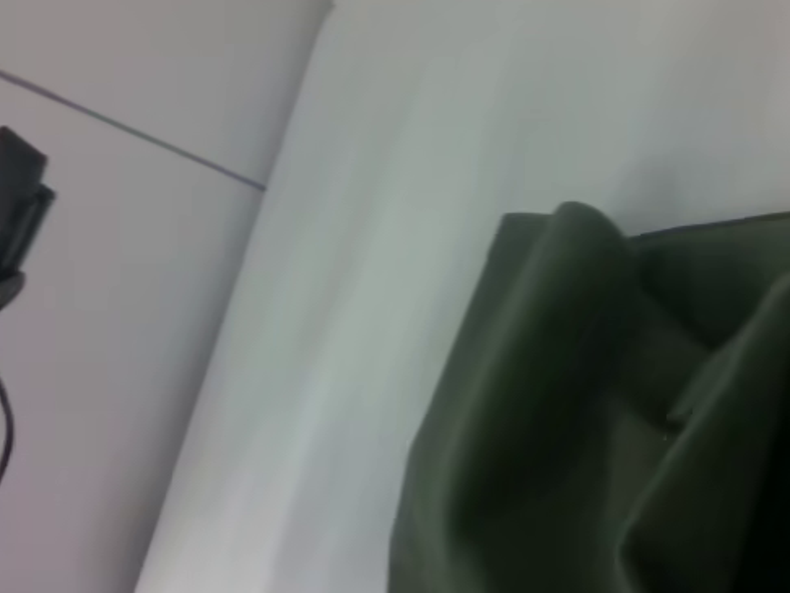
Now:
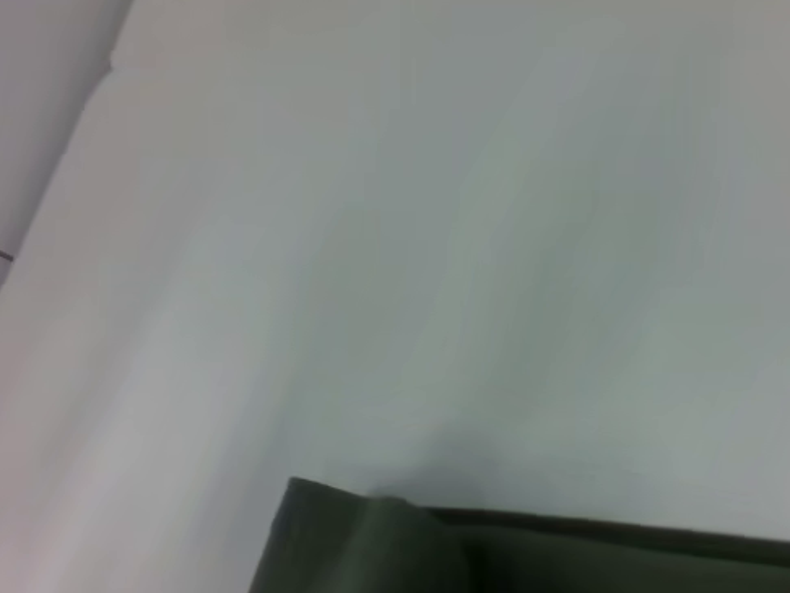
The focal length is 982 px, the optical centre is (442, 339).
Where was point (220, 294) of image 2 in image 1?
[431, 157]
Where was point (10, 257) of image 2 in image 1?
[263, 186]
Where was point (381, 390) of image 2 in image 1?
[568, 187]
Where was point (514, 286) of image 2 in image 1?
[677, 63]
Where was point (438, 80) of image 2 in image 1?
out of view
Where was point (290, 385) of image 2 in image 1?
[493, 209]
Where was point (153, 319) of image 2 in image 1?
[380, 194]
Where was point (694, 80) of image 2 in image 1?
out of view
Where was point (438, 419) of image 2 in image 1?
[617, 194]
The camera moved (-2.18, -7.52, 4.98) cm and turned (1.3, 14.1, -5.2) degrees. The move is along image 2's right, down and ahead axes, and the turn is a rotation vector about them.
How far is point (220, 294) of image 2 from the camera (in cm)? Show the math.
In image 1: (431, 157)
Lens distortion: small
With the camera's turn undone = (431, 157) rotated by (-1.3, -14.1, 5.2) degrees = (201, 163)
Disparity in y = 163 - 294 = -131 px
Pixels from centre = 163 - 339 = -176 px
Depth = (focal length * move down - pixels from centre * move ahead) / disparity = (982 * (-7.52) - (-176) * 4.98) / (-131) = (-7384.64 - (-876.48)) / (-131) = -6508.16 / (-131) = 49.7 cm
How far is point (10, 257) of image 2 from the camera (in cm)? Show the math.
In image 1: (263, 186)
Lens distortion: small
With the camera's turn undone = (263, 186) rotated by (-1.3, -14.1, 5.2) degrees = (13, 169)
Disparity in y = 169 - 257 = -88 px
Pixels from centre = 169 - 339 = -170 px
Depth = (focal length * move down - pixels from centre * move ahead) / disparity = (982 * (-7.52) - (-170) * 4.98) / (-88) = (-7384.64 - (-846.6)) / (-88) = -6538.04 / (-88) = 74.3 cm
